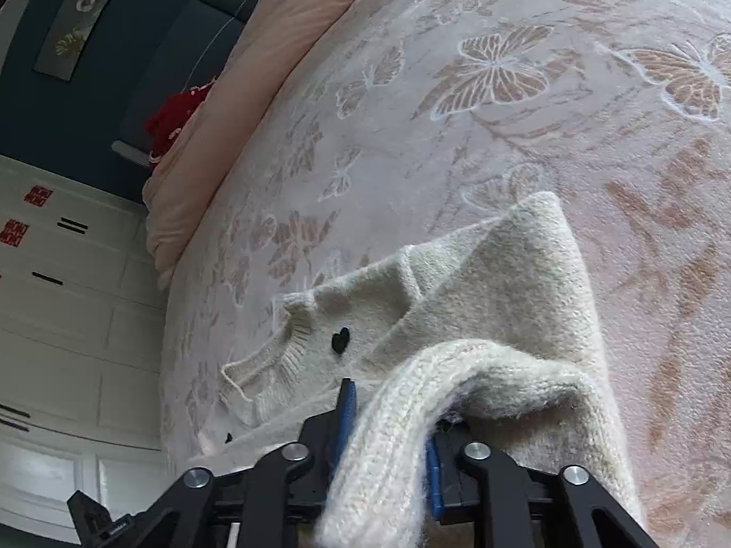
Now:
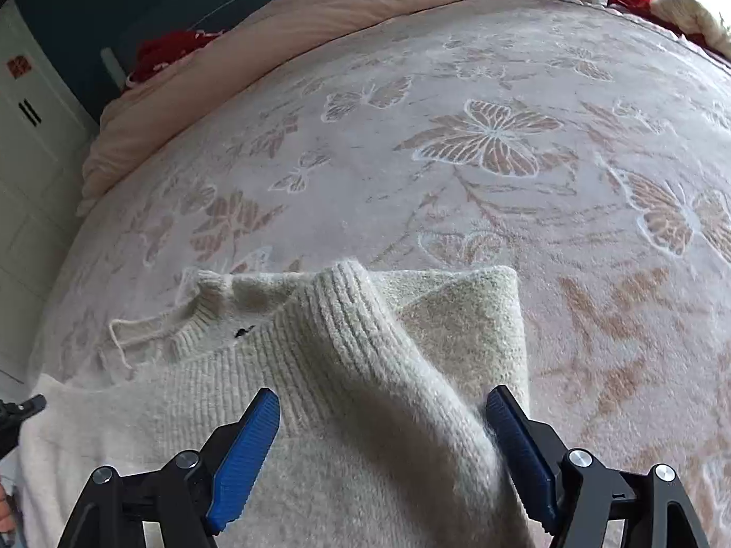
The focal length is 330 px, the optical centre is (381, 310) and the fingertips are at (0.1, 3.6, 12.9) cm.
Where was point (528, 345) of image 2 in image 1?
[591, 264]
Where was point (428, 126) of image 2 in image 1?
[434, 84]
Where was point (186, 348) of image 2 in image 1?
[294, 367]
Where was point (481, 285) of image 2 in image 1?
[522, 219]
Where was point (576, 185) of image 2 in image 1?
[588, 83]
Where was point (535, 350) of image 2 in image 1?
[600, 267]
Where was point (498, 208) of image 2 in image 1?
[524, 136]
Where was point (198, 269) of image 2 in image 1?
[283, 294]
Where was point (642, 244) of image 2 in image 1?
[675, 119]
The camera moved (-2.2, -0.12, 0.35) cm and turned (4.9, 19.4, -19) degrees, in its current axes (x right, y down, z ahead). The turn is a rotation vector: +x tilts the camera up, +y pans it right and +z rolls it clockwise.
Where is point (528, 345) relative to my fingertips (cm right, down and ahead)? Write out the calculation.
In image 1: (591, 264)
Lens distortion: too large to triangulate
Depth by eye ≈ 14.7 cm
Right of the camera ≈ 7.1 cm
Down from the camera ≈ 1.7 cm
From the fingertips = (right, down, depth) - fingertips = (7.1, 1.7, 14.7) - (0.1, 3.6, 12.9) = (7.0, -1.9, 1.8) cm
Is that point where the fingertips would close? no
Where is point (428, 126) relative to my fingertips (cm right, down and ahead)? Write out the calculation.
In image 1: (434, 84)
Lens distortion: too large to triangulate
Depth by eye ≈ 27.4 cm
Right of the camera ≈ 4.4 cm
Down from the camera ≈ -17.4 cm
From the fingertips = (right, down, depth) - fingertips = (4.4, -17.4, 27.4) - (0.1, 3.6, 12.9) = (4.3, -21.0, 14.5) cm
Is that point where the fingertips would close? no
